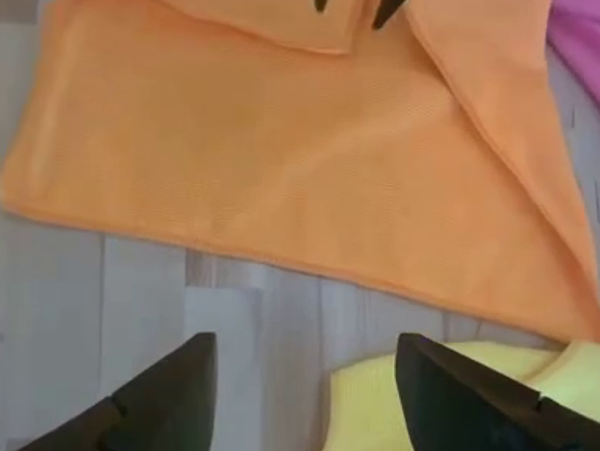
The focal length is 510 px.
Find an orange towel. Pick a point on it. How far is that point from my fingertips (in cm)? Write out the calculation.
Where the fingertips would meet: at (310, 351), depth ≈ 10.9 cm
Orange towel: at (252, 129), depth ≈ 30.3 cm
Forward = object depth - fingertip depth = 30.3 - 10.9 = 19.4 cm
Right of the fingertips ≈ -1.6 cm
Down from the fingertips ≈ -9.9 cm
Total distance = √(forward² + right² + down²) = √(19.4² + (-1.6)² + (-9.9)²) = 21.8 cm
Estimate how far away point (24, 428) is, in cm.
25.8
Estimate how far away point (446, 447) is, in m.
0.083
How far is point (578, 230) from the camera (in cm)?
33.3
